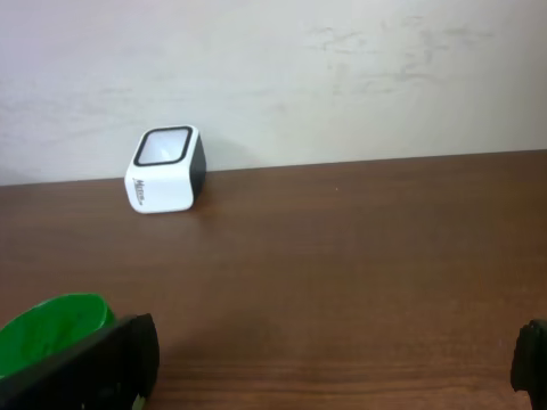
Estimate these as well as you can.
left/right shift for the ribbed green plastic lid located at 65,318 (inches; use signs: + is right) ... -7.0
